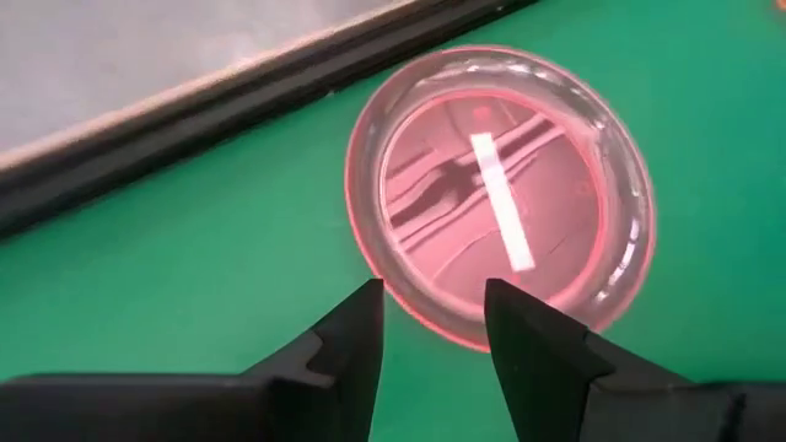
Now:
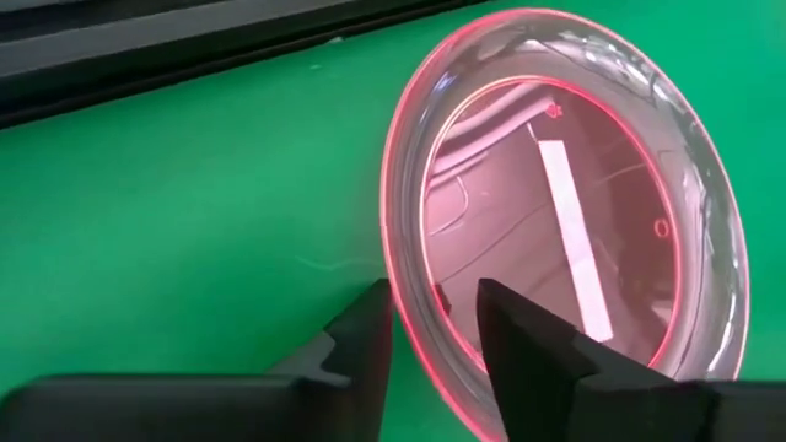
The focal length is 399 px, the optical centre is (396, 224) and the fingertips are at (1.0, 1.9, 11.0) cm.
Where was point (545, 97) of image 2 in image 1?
[466, 105]
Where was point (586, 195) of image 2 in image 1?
[510, 165]
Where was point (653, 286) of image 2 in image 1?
[578, 230]
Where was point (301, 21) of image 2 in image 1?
[305, 88]
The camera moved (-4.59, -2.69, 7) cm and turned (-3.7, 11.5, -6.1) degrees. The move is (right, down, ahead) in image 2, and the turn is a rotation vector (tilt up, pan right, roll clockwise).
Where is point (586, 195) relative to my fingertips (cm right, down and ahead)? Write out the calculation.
Same point in image 1: (510, 165)
Lens distortion: small
With the camera's turn undone = (510, 165) rotated by (3.7, -11.5, 6.1) degrees = (435, 149)
Disparity in x = 435 - 586 = -151 px
Pixels from centre = 435 - 396 = 39 px
Depth = (focal length * move right - pixels from centre * move ahead) / disparity = (399 * (-4.59) - 39 * 7) / (-151) = (-1831.41 - 273) / (-151) = -2104.41 / (-151) = 13.9 cm
Right of the camera = (x - centre x) * depth / focal length = (586 - 396) * 13.9 / 399 = 6.6 cm
Down from the camera = (y - centre y) * depth / focal length = (195 - 224) * 13.9 / 399 = -1.0 cm
Offset = (right, down, depth) - fingertips = (6.6, -1.0, 13.9) - (1.0, 1.9, 11.0) = (5.6, -2.9, 2.9) cm
Is that point where the fingertips would close? no
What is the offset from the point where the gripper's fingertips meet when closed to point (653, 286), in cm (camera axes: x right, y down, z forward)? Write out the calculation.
Same point in image 1: (578, 230)
Lens distortion: small
With the camera's turn undone = (578, 230) rotated by (3.7, -11.5, 6.1) degrees = (488, 219)
Disparity in x = 488 - 653 = -165 px
Pixels from centre = 488 - 396 = 92 px
Depth = (focal length * move right - pixels from centre * move ahead) / disparity = (399 * (-4.59) - 92 * 7) / (-165) = (-1831.41 - 644) / (-165) = -2475.41 / (-165) = 15.0 cm
Right of the camera = (x - centre x) * depth / focal length = (653 - 396) * 15.0 / 399 = 9.7 cm
Down from the camera = (y - centre y) * depth / focal length = (286 - 224) * 15.0 / 399 = 2.3 cm
Offset = (right, down, depth) - fingertips = (9.7, 2.3, 15.0) - (1.0, 1.9, 11.0) = (8.7, 0.4, 4.0) cm
Is that point where the fingertips would close? no
